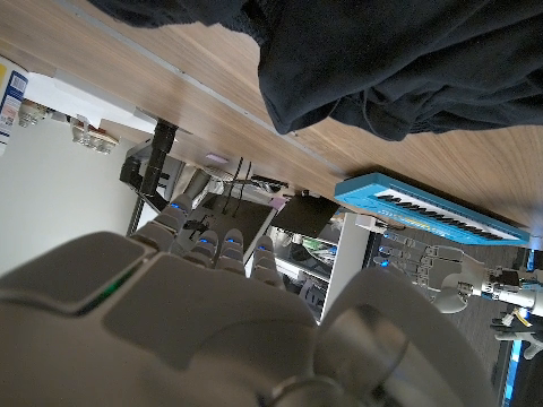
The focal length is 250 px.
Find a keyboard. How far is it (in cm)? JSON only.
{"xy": [373, 192], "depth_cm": 49.6}
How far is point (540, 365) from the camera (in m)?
1.538
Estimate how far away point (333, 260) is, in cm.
230.8
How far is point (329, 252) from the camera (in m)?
2.319
